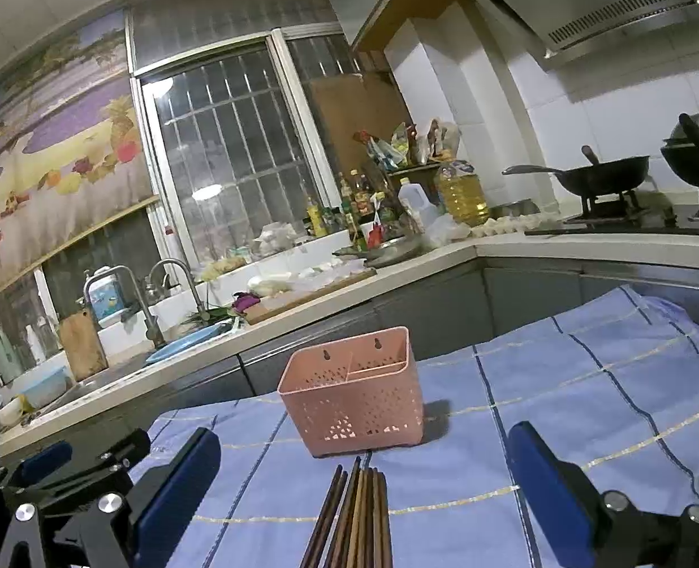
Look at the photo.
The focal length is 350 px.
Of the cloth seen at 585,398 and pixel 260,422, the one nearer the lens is the cloth seen at 585,398.
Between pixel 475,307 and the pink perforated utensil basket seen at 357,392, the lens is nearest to the pink perforated utensil basket seen at 357,392.
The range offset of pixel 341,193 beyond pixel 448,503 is one hundred twenty-five centimetres.
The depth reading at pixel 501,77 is one hundred twelve centimetres.
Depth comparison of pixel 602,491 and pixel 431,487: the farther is pixel 431,487.
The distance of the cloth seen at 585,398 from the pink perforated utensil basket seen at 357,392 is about twenty-eight centimetres.
